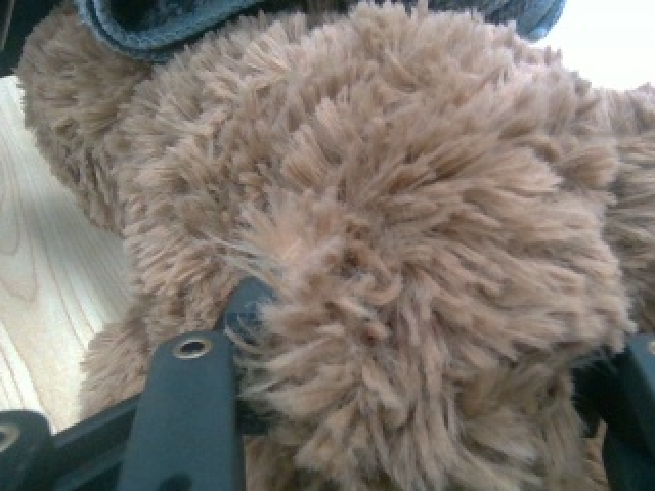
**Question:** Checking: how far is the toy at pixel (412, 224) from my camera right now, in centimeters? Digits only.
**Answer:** 7.0

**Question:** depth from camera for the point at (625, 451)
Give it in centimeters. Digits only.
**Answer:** 6.3

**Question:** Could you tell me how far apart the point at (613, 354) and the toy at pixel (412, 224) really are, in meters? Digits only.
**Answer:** 0.037

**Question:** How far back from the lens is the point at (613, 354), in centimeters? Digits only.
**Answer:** 6.6

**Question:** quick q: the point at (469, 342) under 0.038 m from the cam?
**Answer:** No

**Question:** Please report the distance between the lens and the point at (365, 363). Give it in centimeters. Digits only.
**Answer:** 6.5

